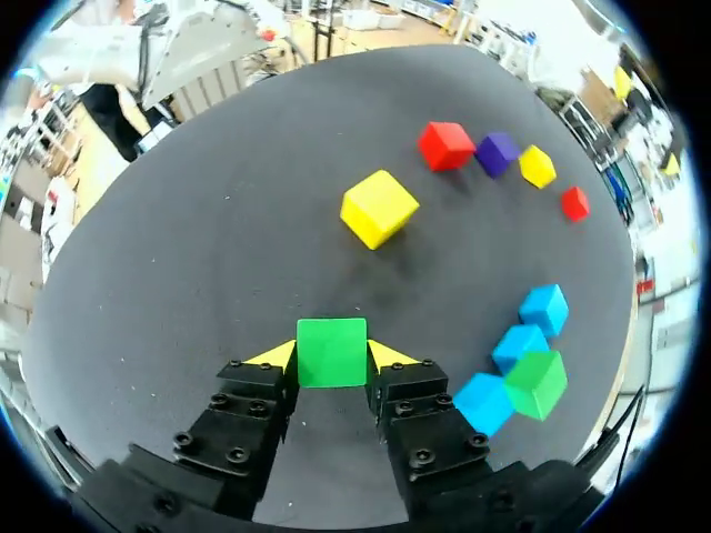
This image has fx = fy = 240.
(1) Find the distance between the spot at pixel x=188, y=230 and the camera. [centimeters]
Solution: 14.1
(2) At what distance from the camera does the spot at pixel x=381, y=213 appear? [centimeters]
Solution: 12.1
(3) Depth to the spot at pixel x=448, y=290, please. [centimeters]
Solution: 14.5
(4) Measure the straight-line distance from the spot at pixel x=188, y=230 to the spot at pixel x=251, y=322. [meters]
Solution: 0.081
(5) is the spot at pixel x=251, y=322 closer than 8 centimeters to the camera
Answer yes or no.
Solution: No.
